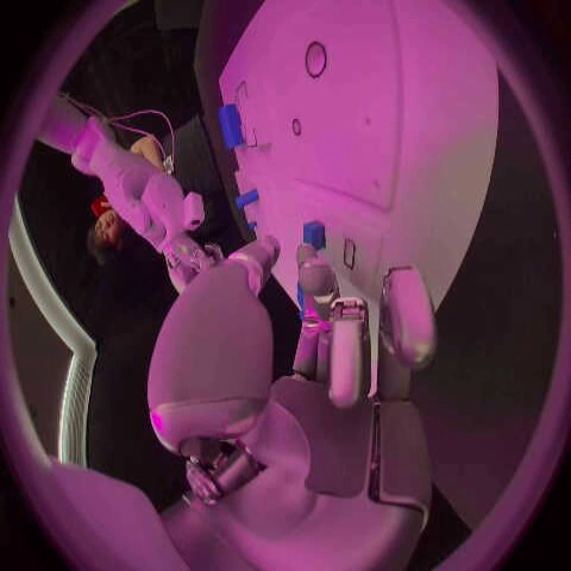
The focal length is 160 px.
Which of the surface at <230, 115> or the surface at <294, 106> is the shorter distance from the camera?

surface at <294, 106>

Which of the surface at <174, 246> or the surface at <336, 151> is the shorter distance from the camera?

surface at <336, 151>

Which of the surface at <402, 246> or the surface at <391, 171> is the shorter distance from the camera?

surface at <391, 171>

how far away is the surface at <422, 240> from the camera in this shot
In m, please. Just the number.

0.077

